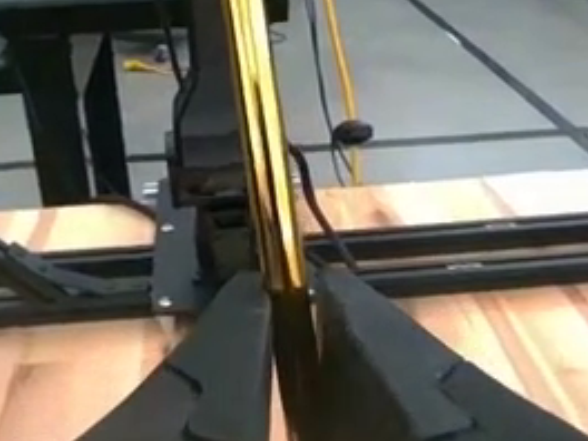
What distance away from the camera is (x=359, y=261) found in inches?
23.73

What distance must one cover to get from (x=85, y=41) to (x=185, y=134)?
0.575 m

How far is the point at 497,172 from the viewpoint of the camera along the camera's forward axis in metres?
2.631

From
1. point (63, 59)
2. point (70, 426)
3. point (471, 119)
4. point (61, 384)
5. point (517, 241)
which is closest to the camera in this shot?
point (70, 426)

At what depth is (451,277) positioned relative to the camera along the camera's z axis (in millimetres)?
581

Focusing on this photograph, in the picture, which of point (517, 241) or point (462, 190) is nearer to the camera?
point (517, 241)

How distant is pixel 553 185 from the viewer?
72.8 centimetres

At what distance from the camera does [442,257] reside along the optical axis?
611 millimetres

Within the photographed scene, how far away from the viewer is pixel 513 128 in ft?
9.644

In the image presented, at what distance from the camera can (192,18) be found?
1.518ft

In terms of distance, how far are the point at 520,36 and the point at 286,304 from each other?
4160mm

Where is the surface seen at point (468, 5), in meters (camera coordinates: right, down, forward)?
(1.073, -1.333, 4.506)

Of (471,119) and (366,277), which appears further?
(471,119)

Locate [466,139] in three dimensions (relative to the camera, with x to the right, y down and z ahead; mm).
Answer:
(664, -319, 2867)

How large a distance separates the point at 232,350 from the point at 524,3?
15.909ft

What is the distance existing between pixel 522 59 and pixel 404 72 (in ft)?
1.994

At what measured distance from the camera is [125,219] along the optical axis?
673 mm

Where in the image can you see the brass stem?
[241,38]
